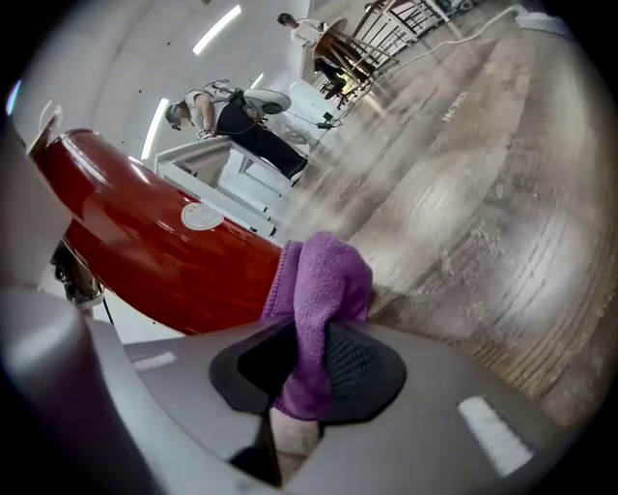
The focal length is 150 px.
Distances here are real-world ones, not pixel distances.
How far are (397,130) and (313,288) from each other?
0.31 meters

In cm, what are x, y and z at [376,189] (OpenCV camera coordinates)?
(9.1, -7.9, 19.2)

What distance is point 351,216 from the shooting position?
0.703 ft

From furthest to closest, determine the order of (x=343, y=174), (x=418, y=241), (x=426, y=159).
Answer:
(x=343, y=174) → (x=426, y=159) → (x=418, y=241)

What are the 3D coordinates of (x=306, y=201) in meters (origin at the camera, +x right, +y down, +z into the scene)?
(-0.019, -0.145, 0.488)

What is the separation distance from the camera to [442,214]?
9.5cm

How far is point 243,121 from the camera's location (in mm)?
897

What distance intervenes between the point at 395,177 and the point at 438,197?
0.08 meters

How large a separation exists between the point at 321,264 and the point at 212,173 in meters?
1.42

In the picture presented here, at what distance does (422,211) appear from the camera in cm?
11.4

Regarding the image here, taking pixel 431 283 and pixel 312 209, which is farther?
pixel 312 209

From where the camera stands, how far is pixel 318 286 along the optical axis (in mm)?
94

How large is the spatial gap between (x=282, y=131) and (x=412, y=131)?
212.0 cm

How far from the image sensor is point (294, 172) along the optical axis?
3.898ft

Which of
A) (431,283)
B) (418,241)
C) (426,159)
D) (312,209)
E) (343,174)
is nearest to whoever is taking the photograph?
(431,283)

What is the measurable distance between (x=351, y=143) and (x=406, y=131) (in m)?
0.25

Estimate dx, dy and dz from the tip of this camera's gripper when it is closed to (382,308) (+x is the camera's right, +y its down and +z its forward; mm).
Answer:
(65, 0, 1)

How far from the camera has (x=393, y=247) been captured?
0.413ft

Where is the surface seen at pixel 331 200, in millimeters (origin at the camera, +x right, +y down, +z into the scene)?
(42, -93, 305)

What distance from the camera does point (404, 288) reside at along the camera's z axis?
10.0 cm

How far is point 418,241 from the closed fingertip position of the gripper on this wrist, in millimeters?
111

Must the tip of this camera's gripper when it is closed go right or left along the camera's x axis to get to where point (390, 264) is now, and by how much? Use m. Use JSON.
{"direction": "right", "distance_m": 0.077}

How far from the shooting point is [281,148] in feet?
3.54

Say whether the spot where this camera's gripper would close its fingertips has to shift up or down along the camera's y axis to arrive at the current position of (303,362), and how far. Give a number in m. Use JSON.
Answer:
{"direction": "down", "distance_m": 0.033}

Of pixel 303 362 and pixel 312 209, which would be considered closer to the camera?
pixel 303 362

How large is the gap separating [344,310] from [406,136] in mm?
268

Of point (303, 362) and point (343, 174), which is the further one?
point (343, 174)
